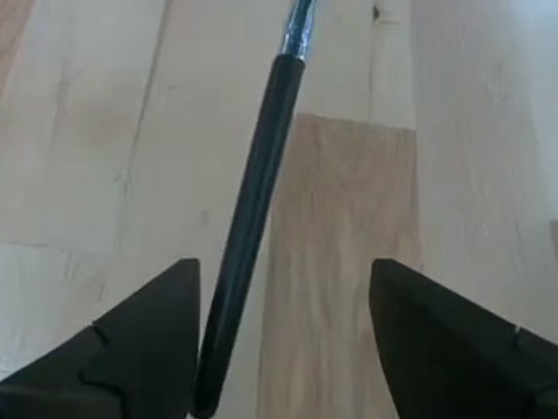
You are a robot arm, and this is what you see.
> Which object lies further away from the lens, the point at (466, 12) or the point at (302, 102)?
[A] the point at (302, 102) [B] the point at (466, 12)
[B] the point at (466, 12)
> Tell me how far it is between the point at (184, 191) and the point at (248, 51).
[A] 0.058 metres [B] 0.032 metres
[A] 0.058 metres
> Please report the distance between the lens and the point at (555, 143).
[A] 0.788 metres [B] 0.385 metres [C] 0.188 metres [D] 0.092 metres
[C] 0.188 metres
> What's the camera's distance to the point at (521, 132)?
[A] 0.810 metres [B] 0.390 metres [C] 0.188 metres
[C] 0.188 metres
> Between the point at (184, 191) and the point at (248, 51), which is nearer the lens?
[A] the point at (184, 191) [B] the point at (248, 51)
[A] the point at (184, 191)
> Measure the point at (302, 102) to the point at (488, 117), straight line.
[A] 0.041 metres [B] 0.066 metres
[B] 0.066 metres
